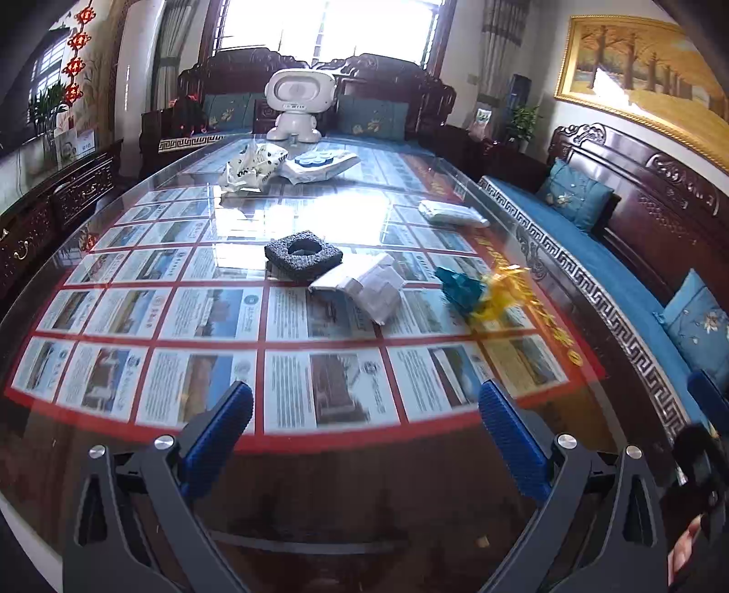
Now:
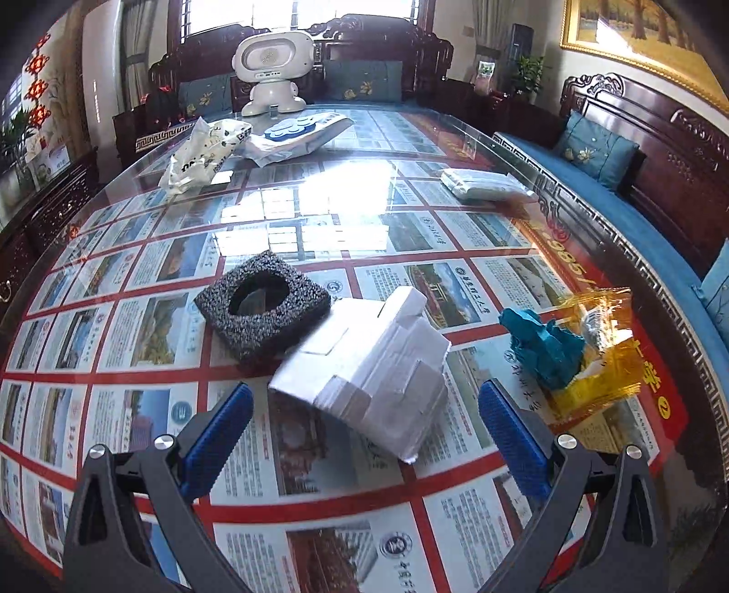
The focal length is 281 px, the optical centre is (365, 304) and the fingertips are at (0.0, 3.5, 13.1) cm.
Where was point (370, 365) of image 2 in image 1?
[364, 275]
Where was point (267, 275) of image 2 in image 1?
[308, 241]
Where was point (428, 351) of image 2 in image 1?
[392, 279]
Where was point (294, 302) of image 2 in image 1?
[325, 253]
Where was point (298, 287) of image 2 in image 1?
[326, 247]
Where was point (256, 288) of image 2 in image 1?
[299, 248]
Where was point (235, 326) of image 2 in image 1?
[292, 258]
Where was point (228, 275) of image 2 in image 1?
[286, 238]
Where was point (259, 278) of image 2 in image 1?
[303, 242]
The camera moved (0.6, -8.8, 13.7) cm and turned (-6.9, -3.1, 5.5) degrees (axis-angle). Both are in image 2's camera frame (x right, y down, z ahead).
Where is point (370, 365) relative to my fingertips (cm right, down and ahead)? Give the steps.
Match in image 1: (364, 275)
Lens distortion: small
Without the rotation = (364, 275) rotated by (6.9, 3.1, -5.5) degrees = (375, 240)
Parallax in y = 240 - 365 = -125 px
Pixels from centre = 240 - 304 = -64 px
Depth = (focal length · move down - pixels from centre · move ahead) / parallax = (281 · (-8.8) - (-64) · 13.7) / (-125) = (-2472.8 - (-876.8)) / (-125) = -1596 / (-125) = 12.8 cm
Right of the camera = (x - centre x) · depth / focal length = (370 - 365) · 12.8 / 281 = 0.2 cm
Down from the camera = (y - centre y) · depth / focal length = (365 - 304) · 12.8 / 281 = 2.8 cm
Offset = (right, down, depth) - fingertips = (0.2, 2.8, 12.8) - (0.0, 3.5, 13.1) = (0.2, -0.7, -0.3) cm
If I closed now, would that point be between the fingertips? yes
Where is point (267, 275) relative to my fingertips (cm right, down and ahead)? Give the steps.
Match in image 1: (308, 241)
Lens distortion: small
Without the rotation = (308, 241) rotated by (6.9, 3.1, -5.5) degrees = (314, 210)
Parallax in y = 210 - 275 = -65 px
Pixels from centre = 210 - 304 = -94 px
Depth = (focal length · move down - pixels from centre · move ahead) / parallax = (281 · (-8.8) - (-94) · 13.7) / (-65) = (-2472.8 - (-1287.8)) / (-65) = -1185 / (-65) = 18.2 cm
Right of the camera ≈ -6.7 cm
Down from the camera ≈ -2.0 cm
Offset = (right, down, depth) - fingertips = (-6.7, -2.0, 18.2) - (0.0, 3.5, 13.1) = (-6.7, -5.5, 5.1) cm
If I closed now, would that point be between the fingertips? no
